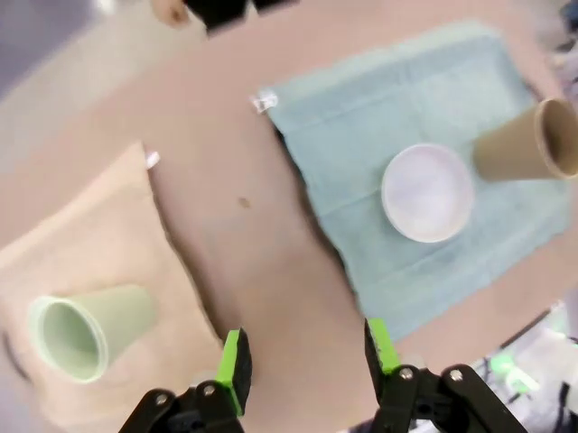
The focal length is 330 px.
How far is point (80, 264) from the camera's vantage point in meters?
0.379

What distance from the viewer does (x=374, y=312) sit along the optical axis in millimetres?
426

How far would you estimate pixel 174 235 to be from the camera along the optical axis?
0.411 m

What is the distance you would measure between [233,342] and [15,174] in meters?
0.485

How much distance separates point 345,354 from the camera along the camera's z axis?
0.432m

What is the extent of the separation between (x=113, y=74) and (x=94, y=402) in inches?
51.71

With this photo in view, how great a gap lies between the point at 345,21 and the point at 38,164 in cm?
51.2

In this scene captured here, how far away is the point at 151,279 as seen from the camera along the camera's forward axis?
38.9 cm

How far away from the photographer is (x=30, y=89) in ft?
3.773

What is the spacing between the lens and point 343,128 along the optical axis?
0.422m

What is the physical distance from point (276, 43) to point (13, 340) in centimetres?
62.1

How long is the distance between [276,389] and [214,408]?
1.238 ft

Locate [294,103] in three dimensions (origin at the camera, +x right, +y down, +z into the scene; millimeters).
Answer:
(15, -156, 406)

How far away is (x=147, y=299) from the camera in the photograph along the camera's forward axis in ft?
1.254

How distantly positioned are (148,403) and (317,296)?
0.353 meters

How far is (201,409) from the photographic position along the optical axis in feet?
0.294

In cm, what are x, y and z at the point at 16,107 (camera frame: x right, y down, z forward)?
(-130.4, -56.6, 114.6)

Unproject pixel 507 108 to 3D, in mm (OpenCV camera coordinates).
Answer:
(356, -183, 415)
